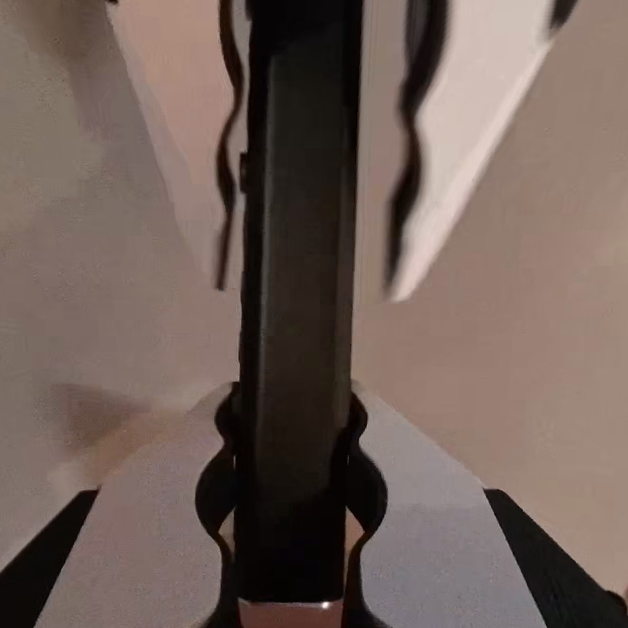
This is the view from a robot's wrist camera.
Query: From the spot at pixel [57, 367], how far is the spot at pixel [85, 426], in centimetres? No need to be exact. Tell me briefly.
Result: It's about 3 centimetres.
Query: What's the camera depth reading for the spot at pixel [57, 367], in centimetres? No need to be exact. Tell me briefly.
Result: About 20 centimetres from the camera.
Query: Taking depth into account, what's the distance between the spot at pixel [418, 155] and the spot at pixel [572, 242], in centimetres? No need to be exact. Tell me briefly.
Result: Around 24 centimetres, point to point.
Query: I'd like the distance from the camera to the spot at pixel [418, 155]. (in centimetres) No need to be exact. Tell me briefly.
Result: 13 centimetres or so.
